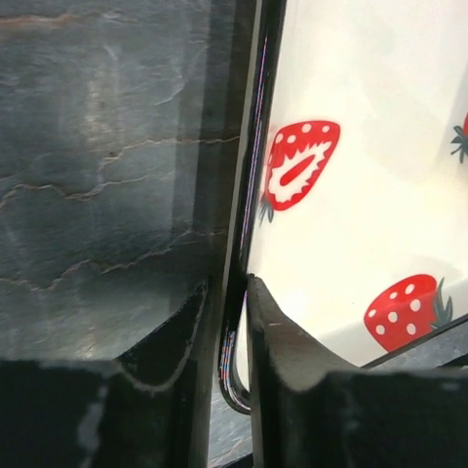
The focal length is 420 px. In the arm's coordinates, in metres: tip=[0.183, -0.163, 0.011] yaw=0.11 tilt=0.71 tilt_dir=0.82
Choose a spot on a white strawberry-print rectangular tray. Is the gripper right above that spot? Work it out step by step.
White strawberry-print rectangular tray: at (419, 83)
Spot straight below the gripper: (230, 287)
Offset right in the picture ≈ 0.092 m
Offset up in the picture ≈ 0.064 m
Picture right, in the arm's axes = (cos(yaw), sin(yaw)) = (cos(0.11), sin(0.11)) = (0.994, 0.110)
Picture up, in the arm's axes = (-sin(yaw), cos(yaw)) = (-0.110, 0.994)
Move = offset right × picture right + offset up × picture up = 0.092 × (0.994, 0.110) + 0.064 × (-0.110, 0.994) = (0.084, 0.074) m
Target = tip + move = (0.183, -0.163) + (0.084, 0.074) = (0.267, -0.089) m
Distance to move = √(0.084² + 0.074²) = 0.112 m
Lined up (within 0.02 m)? 0.112 ≥ 0.02, so no
